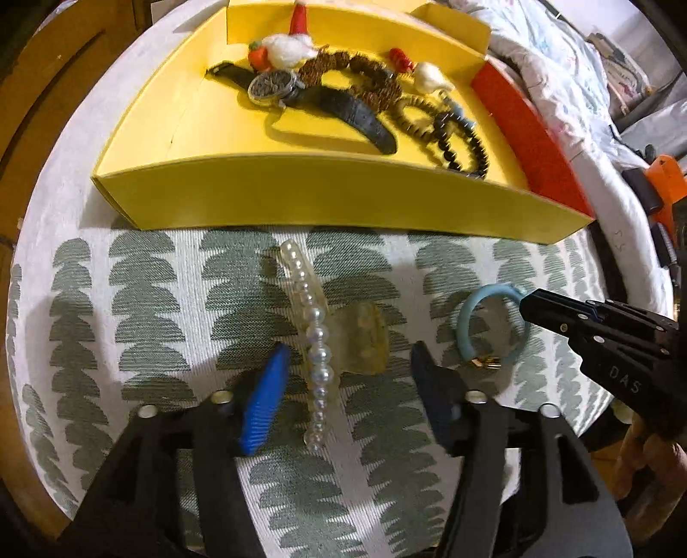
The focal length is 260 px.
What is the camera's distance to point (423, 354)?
102 millimetres

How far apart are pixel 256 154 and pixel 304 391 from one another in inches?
4.56

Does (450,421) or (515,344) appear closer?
(450,421)

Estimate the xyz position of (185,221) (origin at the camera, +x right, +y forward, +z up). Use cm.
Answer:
(-8.6, 12.2, 3.1)

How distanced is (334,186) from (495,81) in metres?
0.295

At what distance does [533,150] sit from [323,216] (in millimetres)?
231

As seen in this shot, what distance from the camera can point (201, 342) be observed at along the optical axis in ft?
0.398

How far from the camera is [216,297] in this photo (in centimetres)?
13.0

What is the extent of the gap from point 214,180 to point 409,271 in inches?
4.72

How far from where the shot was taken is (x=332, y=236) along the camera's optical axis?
156 mm

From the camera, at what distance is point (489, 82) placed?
0.749 ft

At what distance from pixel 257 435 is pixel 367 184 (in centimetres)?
10.7

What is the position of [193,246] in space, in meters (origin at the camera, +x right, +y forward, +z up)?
(-0.085, 0.131, 0.019)

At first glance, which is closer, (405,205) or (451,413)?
(451,413)

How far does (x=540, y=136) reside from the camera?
18.2 cm

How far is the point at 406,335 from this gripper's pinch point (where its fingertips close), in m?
0.042

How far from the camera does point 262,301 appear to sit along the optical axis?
0.137 metres

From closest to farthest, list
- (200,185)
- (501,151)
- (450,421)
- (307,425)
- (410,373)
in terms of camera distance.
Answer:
(450,421) < (200,185) < (307,425) < (410,373) < (501,151)

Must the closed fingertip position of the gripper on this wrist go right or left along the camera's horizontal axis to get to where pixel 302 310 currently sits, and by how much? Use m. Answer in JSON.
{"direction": "left", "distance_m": 0.020}

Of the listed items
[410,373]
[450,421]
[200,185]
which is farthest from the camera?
[410,373]

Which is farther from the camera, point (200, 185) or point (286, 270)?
point (286, 270)

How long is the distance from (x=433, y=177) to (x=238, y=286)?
11.2 centimetres

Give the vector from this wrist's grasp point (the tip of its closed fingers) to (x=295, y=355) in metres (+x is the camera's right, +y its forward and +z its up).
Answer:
(-0.026, 0.005, -0.005)

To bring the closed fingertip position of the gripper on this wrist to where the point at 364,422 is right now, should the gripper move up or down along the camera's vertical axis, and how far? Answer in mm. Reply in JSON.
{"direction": "down", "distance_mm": 46}

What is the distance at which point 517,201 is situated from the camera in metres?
0.126

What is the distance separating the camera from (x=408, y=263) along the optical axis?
0.529 ft

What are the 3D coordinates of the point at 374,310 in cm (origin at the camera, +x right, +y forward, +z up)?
(1.4, 12.7, -1.5)
